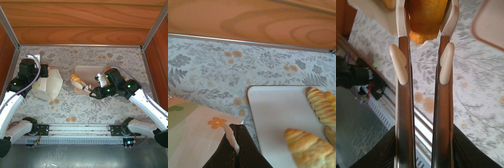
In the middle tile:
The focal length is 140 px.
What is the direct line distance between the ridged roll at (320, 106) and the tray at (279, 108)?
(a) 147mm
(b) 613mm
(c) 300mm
a
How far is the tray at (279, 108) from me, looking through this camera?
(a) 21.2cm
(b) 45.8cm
b
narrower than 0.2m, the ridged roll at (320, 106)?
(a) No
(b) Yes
b
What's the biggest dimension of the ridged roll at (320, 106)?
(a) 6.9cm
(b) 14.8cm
b
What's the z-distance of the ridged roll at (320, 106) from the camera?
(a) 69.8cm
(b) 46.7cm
b
